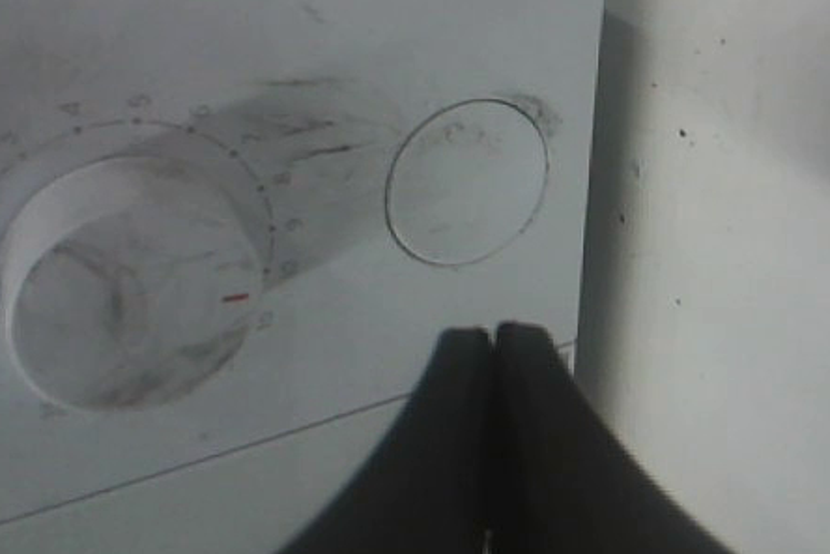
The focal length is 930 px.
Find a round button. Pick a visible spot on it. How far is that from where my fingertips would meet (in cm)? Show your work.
Where the fingertips would meet: pixel (488, 394), depth ~ 12.0 cm
Round button: pixel (466, 180), depth ~ 18.4 cm
Forward = object depth - fingertip depth = 18.4 - 12.0 = 6.4 cm
Right of the fingertips ~ -0.4 cm
Down from the fingertips ~ -2.6 cm
Straight-line distance = sqrt(forward**2 + right**2 + down**2) = sqrt(6.4**2 + (-0.4)**2 + (-2.6)**2) = 6.9 cm
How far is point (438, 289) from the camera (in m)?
0.191
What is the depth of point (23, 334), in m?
0.136
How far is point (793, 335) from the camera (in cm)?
17.6
